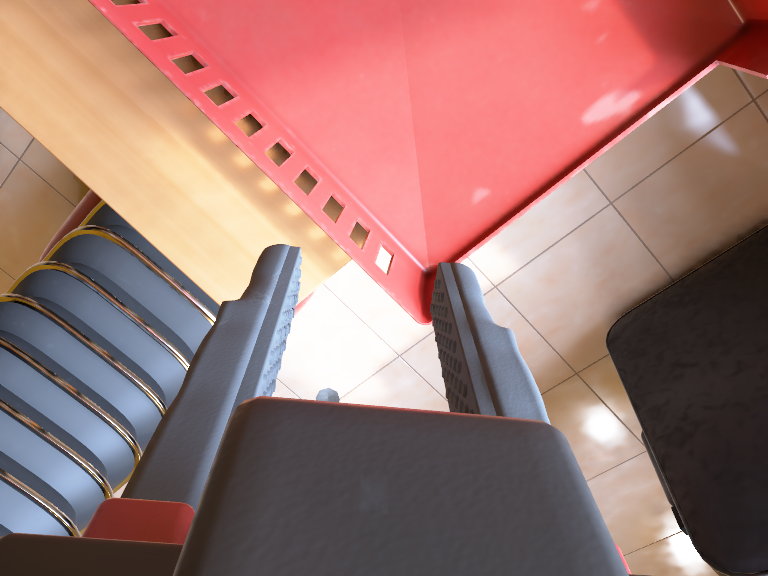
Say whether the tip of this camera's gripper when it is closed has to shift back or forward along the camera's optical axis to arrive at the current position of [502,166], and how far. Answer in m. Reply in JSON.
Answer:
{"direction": "forward", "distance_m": 0.193}

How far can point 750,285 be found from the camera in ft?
3.271

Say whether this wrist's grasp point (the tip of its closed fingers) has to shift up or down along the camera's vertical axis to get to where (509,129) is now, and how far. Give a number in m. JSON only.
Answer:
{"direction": "up", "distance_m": 0.098}

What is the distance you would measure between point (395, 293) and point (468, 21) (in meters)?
0.169

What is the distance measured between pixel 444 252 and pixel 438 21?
150 millimetres

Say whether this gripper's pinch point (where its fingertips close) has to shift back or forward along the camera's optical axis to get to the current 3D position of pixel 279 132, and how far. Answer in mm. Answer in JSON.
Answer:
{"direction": "forward", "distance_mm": 191}

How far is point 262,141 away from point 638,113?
9.08 inches

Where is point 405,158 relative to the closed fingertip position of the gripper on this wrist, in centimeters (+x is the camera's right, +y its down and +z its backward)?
(1.9, -8.4, -19.8)

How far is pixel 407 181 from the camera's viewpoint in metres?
0.374

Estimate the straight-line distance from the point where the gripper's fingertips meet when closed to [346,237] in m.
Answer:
0.178

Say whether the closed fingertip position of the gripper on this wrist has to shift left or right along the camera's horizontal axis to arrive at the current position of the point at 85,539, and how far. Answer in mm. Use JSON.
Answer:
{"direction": "left", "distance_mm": 27}

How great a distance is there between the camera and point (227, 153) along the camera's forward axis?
383 millimetres

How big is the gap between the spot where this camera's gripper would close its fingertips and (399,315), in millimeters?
1148

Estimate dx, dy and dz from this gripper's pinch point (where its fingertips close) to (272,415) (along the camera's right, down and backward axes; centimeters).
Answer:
(-0.5, 1.4, 12.1)

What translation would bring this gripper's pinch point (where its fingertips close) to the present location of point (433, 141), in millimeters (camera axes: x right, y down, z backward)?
(37, -93, -191)

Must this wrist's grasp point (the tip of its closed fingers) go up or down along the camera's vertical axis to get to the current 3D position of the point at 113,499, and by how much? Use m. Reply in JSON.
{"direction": "down", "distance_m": 0.031}

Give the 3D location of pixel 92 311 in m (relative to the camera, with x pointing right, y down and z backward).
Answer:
(-0.464, 0.037, -0.872)

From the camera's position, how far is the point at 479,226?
383 millimetres

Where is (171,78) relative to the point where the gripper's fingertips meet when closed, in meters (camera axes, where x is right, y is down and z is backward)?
(-0.111, -0.112, -0.131)

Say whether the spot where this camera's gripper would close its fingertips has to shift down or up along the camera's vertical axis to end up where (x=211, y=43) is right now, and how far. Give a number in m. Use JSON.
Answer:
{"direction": "up", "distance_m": 0.152}
